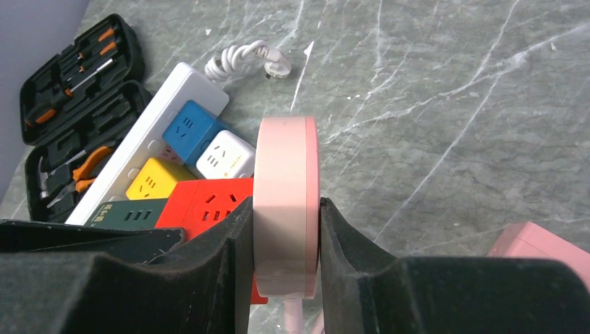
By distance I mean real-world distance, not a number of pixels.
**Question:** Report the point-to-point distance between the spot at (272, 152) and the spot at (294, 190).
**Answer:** 21 mm

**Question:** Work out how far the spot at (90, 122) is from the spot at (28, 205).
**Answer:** 157 mm

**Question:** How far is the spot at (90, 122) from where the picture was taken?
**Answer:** 478 mm

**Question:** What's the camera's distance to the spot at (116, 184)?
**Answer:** 355 mm

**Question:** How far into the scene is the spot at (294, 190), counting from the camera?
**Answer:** 126 mm

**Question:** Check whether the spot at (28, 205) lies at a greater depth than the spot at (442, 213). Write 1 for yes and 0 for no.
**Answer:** 1

